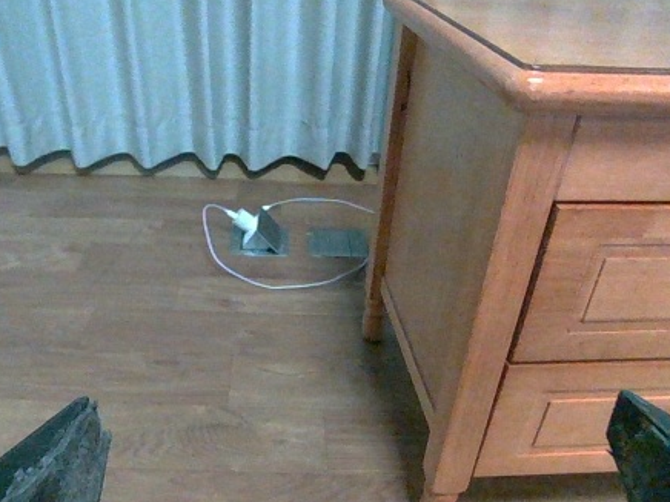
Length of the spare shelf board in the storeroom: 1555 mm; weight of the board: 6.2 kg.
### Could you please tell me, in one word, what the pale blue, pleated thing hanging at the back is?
Curtain

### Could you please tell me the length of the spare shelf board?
1555 mm

### What's the depth of the white charger at (242, 218) in this frame? A rough figure will do.
4 feet.

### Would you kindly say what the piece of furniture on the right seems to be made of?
It seems to be made of wood.

### As seen in the photo, which lies farther from the camera: point (260, 438) or point (68, 108)?
Point (68, 108).

### Of point (260, 257) and point (318, 112), is the latter farther from the camera? Write 1 for yes and 0 for no.
1

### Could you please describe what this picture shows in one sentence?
The picture shows a wooden desk with drawers on a wood-look floor, with a white plug and cable at an open floor socket in front of a pale blue curtain, and dark gripper fingers at the lower corners.

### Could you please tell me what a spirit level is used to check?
Whether a surface is level

### Is point (13, 264) in front of point (507, 254), as seen from the camera? Write 1 for yes and 0 for no.
0

